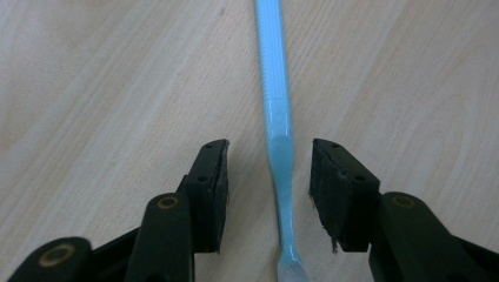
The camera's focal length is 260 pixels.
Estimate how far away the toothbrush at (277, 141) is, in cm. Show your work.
True size: about 1.2 cm
Edges: (266, 142), (292, 140)
Size in pixels = sqrt((292 - 266)^2 + (142 - 140)^2) = 26 px
Distance = focal length * true size / size in pixels = 260 * 1.2 / 26 = 12.0 cm
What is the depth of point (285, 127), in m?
0.120
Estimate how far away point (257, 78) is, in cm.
12.7
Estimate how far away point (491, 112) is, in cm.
13.3
